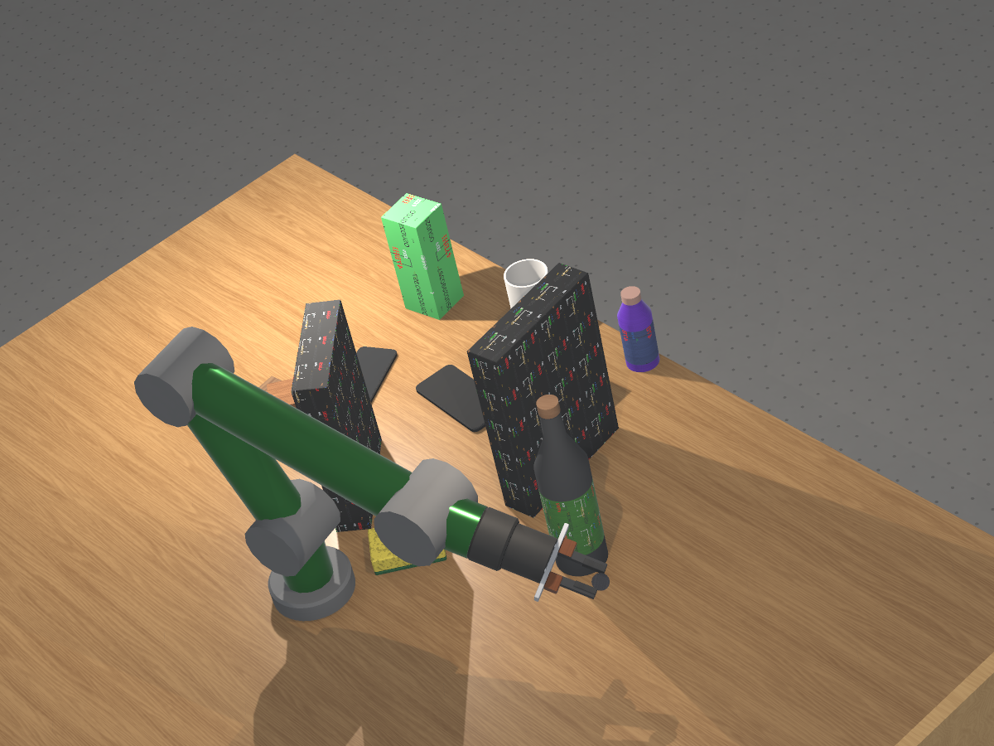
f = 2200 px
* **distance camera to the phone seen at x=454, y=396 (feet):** 11.3
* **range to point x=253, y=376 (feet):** 11.7
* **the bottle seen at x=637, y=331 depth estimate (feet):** 11.0
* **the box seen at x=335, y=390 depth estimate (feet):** 10.2
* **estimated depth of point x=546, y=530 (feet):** 10.5
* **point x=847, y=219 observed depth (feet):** 15.1
